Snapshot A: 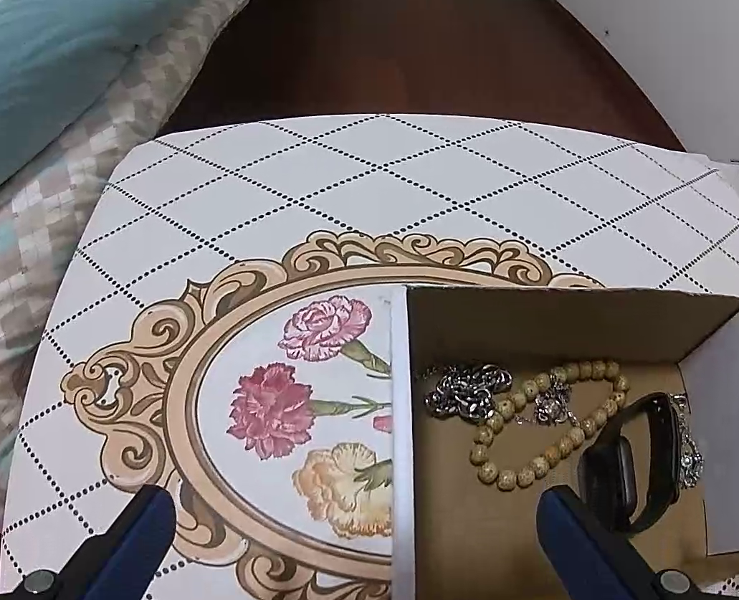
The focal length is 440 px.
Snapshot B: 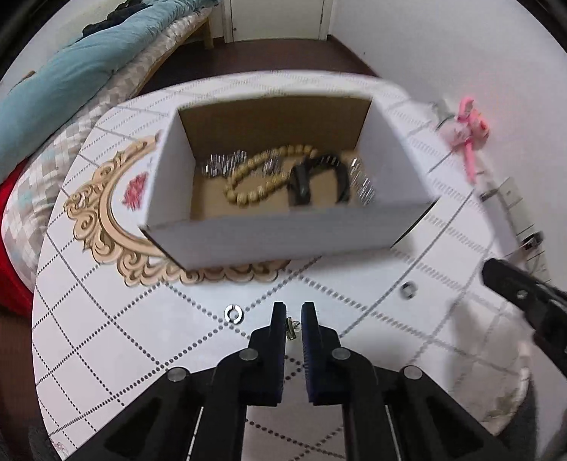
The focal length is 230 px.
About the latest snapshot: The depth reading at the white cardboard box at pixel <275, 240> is 14.5 centimeters.
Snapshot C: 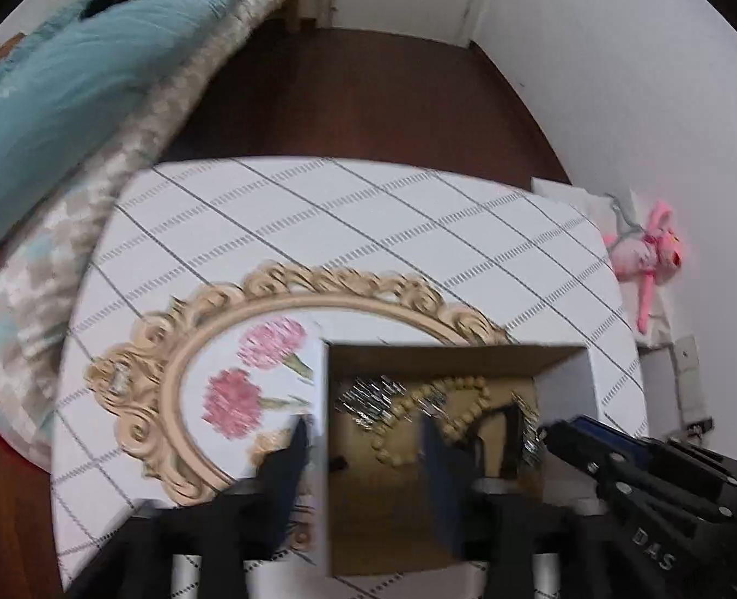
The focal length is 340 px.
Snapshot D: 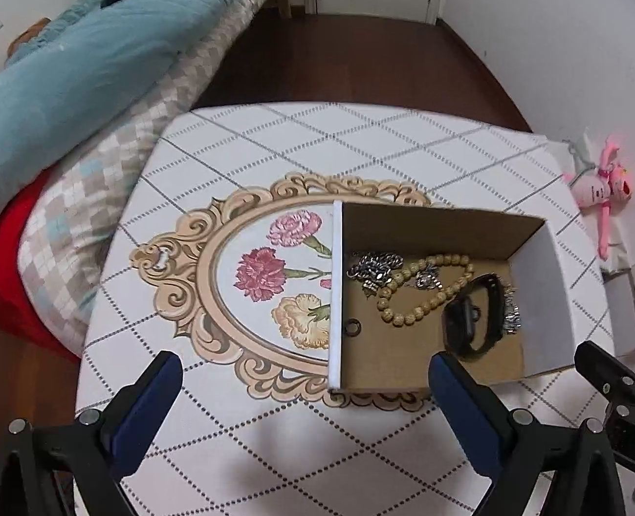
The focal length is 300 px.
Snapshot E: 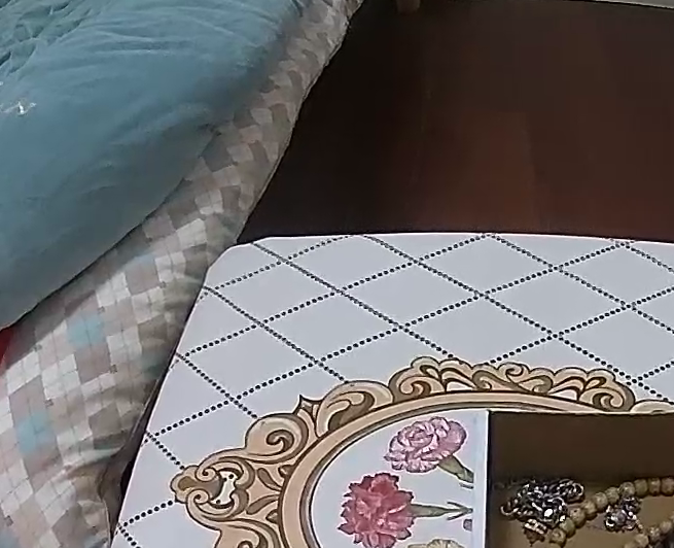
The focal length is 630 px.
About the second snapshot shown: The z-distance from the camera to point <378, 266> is 17.6 centimeters.
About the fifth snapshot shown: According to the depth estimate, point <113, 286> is 50.8 centimeters from the camera.
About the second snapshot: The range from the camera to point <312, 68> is 123.8 centimeters.
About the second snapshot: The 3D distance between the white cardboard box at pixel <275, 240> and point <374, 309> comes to 9.2 centimeters.
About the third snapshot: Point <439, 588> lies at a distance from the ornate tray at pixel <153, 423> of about 23.7 centimeters.
